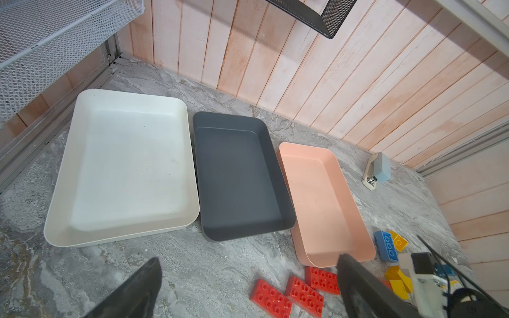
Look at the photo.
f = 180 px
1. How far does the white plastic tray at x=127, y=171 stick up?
Approximately 3.5 cm
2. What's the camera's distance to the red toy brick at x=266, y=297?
Approximately 28.7 cm
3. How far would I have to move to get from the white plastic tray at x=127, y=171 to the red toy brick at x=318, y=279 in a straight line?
Approximately 39.8 cm
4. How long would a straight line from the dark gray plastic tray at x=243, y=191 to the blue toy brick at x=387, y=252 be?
Approximately 37.3 cm
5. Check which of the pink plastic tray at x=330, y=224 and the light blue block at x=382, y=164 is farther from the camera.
The light blue block
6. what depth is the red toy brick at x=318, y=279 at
Approximately 33.3 cm
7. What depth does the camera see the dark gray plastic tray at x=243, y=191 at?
Approximately 38.4 cm
